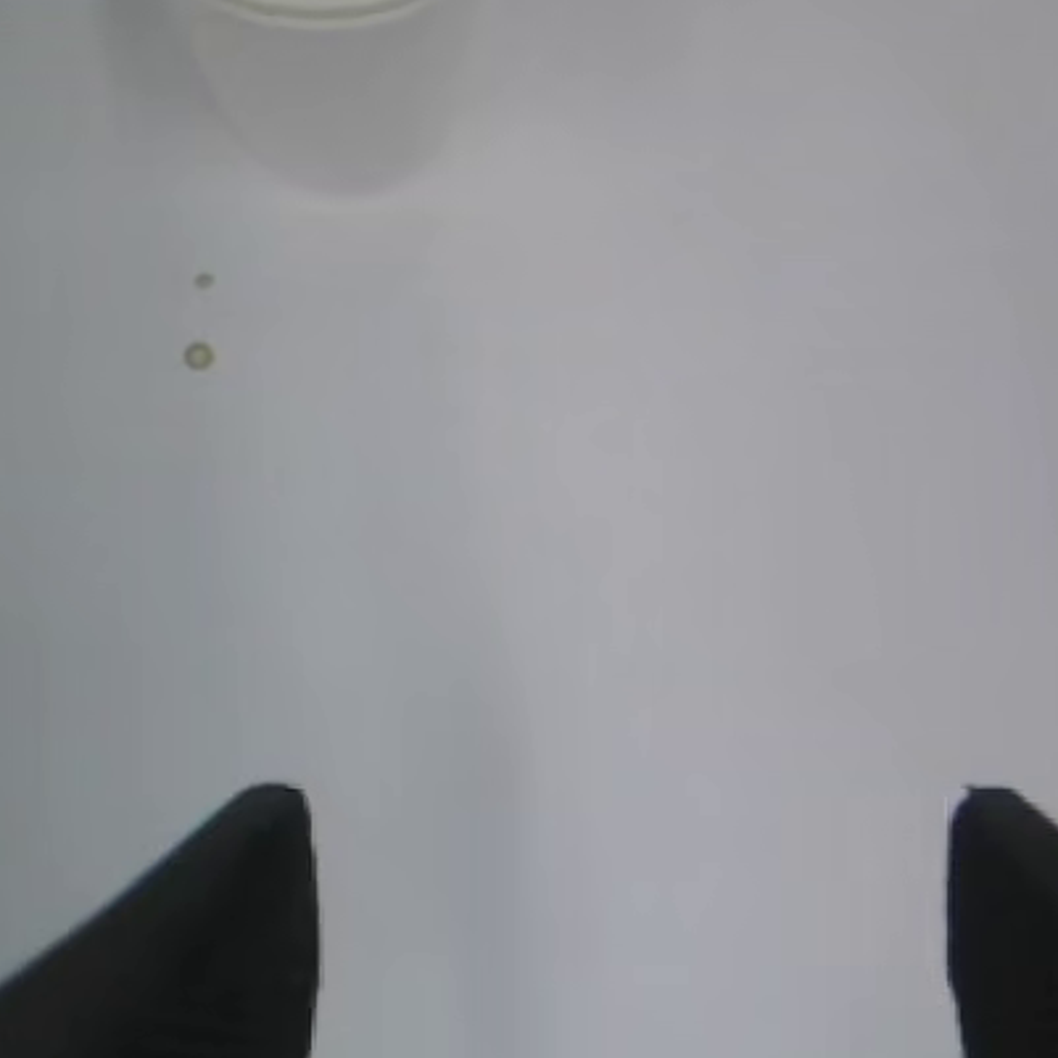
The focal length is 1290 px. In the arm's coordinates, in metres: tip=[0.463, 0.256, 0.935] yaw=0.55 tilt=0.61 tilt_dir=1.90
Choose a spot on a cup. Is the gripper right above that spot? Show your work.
Cup: at (328, 69)
Spot straight below the gripper: (500, 858)
Error right in the picture ≈ -0.045 m
Error up in the picture ≈ 0.165 m
Picture right, in the arm's axes = (cos(yaw), sin(yaw)) = (cos(0.55), sin(0.55)) = (0.853, 0.523)
Picture up, in the arm's axes = (-sin(yaw), cos(yaw)) = (-0.523, 0.853)
Move = error right × picture right + error up × picture up = -0.045 × (0.853, 0.523) + 0.165 × (-0.523, 0.853) = (-0.125, 0.117) m
New position = tip + move = (0.463, 0.256) + (-0.125, 0.117) = (0.338, 0.373) m
Length of the move = √((-0.125)² + 0.117²) = 0.171 m
Lined up (within 0.02 m)? 0.171 ≥ 0.02, so no
